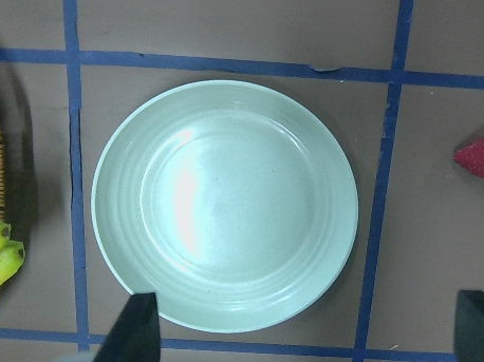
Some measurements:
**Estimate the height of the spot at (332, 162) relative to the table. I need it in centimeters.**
2

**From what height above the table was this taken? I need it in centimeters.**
37

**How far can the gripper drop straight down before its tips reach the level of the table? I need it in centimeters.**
23

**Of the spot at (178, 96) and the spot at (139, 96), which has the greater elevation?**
spot at (178, 96)

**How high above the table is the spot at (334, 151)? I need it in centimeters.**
2

